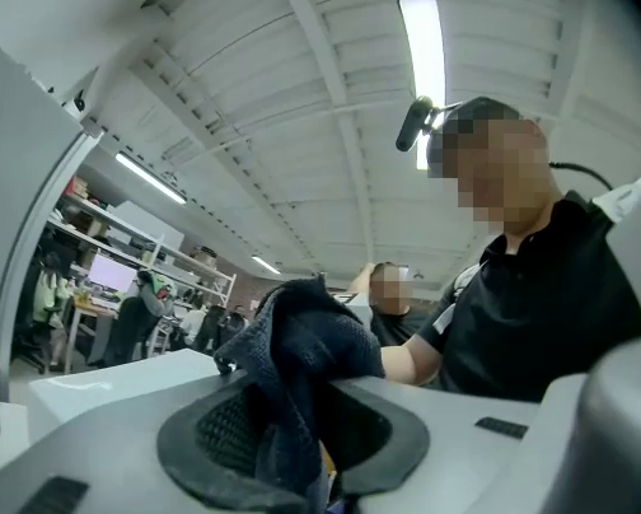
How far is the spot at pixel <289, 215> from where the picture was taken?
About 10.4 ft from the camera.
How far is the spot at pixel <158, 195> from where the picture was taken?
About 8.7 ft from the camera.
How far is the spot at pixel <391, 140> from where the picture was taken?
About 5.5 ft from the camera.
How far is the spot at pixel <137, 178> from where the picture was taken?
About 7.3 ft from the camera.
How far is the spot at pixel <284, 246> from where the picture was taken?
About 14.1 ft from the camera.
How far is the spot at pixel <340, 155> from where the picture was taken?
About 6.4 ft from the camera.
